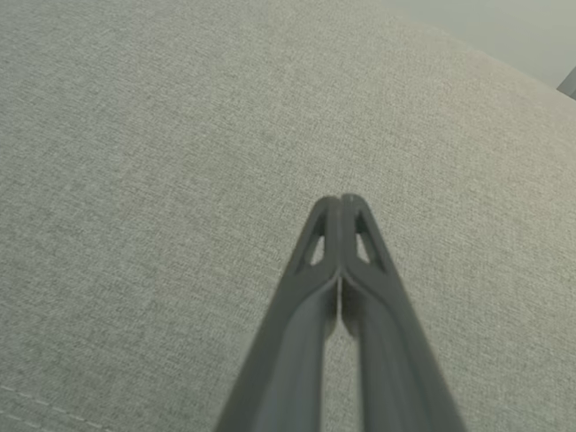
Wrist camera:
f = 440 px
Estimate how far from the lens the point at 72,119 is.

21.1 cm.

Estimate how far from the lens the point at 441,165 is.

26.9 cm.

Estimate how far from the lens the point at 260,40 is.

30.0 cm.

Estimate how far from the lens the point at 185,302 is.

18.1 cm.

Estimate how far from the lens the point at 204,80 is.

25.4 cm.

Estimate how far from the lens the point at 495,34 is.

70.6 cm.

